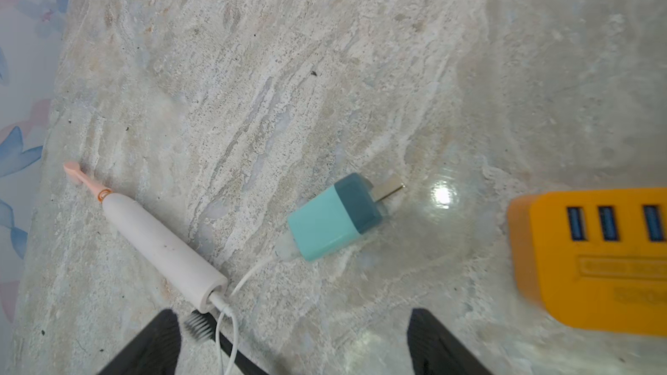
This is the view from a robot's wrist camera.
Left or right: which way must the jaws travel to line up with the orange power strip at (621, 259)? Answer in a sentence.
To line up with the orange power strip at (621, 259), the gripper must shift right.
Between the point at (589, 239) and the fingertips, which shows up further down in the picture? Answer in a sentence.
In the picture, the fingertips appear further down.
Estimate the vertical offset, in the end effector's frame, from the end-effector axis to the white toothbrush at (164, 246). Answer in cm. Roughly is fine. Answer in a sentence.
The up/down move of the end effector in its own frame that lines it up with the white toothbrush at (164, 246) is 5 centimeters down.
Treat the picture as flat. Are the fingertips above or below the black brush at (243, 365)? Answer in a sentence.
The fingertips appear above the black brush at (243, 365) in the picture.
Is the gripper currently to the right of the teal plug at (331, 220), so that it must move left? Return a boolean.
False
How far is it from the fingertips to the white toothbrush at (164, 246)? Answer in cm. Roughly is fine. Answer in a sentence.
The distance separating the white toothbrush at (164, 246) from the fingertips is 15 centimeters.
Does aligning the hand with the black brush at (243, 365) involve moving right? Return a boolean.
False
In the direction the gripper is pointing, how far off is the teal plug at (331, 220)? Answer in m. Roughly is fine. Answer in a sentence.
Counting only the direction the gripper points, the teal plug at (331, 220) is ahead of the jaw tips by 0.05 meters.
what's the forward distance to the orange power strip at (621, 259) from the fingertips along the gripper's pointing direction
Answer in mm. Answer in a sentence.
The approach-axis offset between the TCP and the orange power strip at (621, 259) is 18 millimeters.
